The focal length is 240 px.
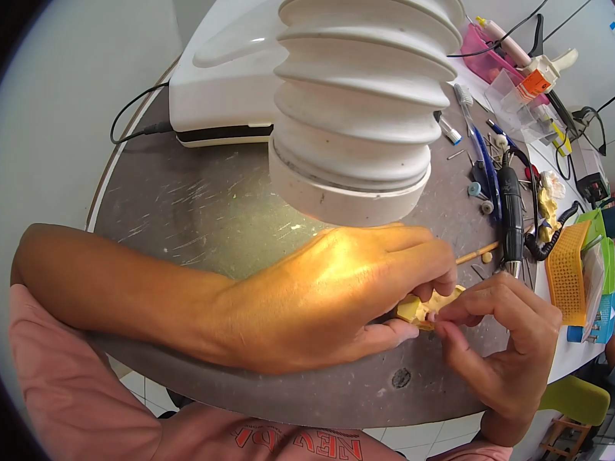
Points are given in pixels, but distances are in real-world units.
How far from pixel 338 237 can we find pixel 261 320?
5.2cm

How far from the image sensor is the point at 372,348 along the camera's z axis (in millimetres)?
122

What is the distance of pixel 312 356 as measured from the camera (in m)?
0.103

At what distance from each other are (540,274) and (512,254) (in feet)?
0.419

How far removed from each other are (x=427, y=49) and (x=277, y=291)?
0.108 m

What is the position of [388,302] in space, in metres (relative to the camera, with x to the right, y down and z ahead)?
(0.034, 0.031, 0.093)

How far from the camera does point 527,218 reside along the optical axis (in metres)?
0.200

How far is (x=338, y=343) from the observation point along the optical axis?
0.105 meters

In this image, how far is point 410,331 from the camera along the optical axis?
0.132m

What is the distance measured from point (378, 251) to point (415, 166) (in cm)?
4.7

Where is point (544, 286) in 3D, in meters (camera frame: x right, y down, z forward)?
(0.328, 0.080, 0.196)

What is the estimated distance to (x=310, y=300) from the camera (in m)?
0.097

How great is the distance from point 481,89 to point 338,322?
39.1cm

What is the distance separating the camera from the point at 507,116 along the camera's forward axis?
0.231 meters

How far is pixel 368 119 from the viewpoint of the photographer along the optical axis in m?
0.052

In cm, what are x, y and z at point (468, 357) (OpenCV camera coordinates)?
(9.9, 8.1, 10.7)

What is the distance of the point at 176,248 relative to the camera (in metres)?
0.158
